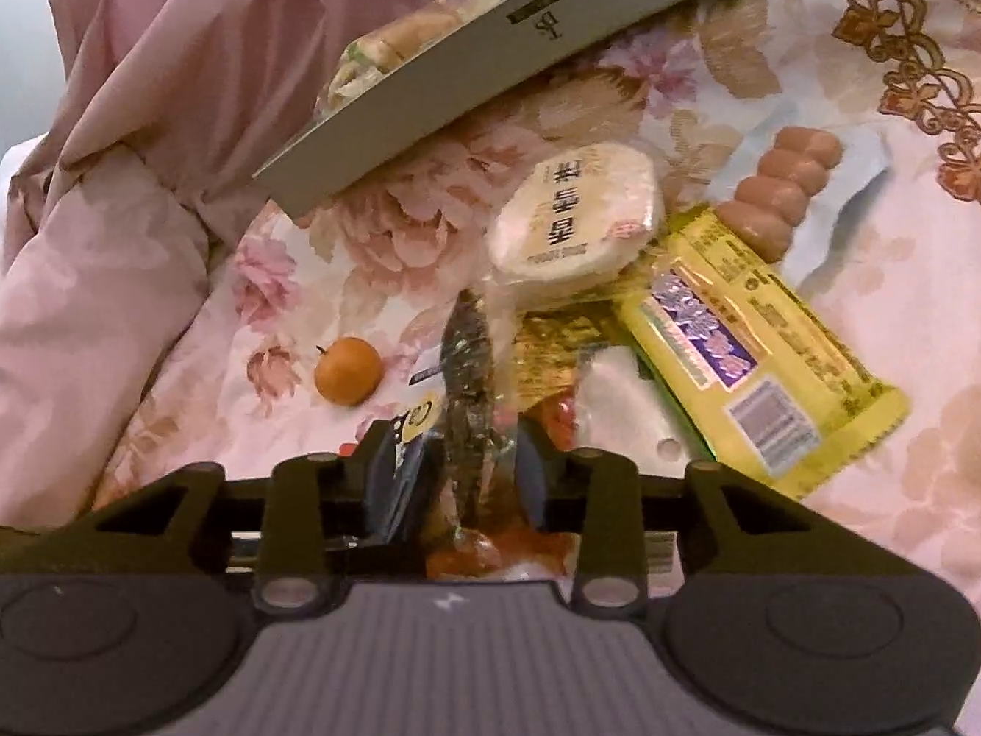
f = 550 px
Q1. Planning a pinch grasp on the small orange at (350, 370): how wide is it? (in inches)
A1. 1.3

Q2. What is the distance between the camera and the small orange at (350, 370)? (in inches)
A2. 10.4

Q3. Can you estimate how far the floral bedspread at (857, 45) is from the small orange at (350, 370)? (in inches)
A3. 11.4

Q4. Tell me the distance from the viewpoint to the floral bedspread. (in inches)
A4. 6.7

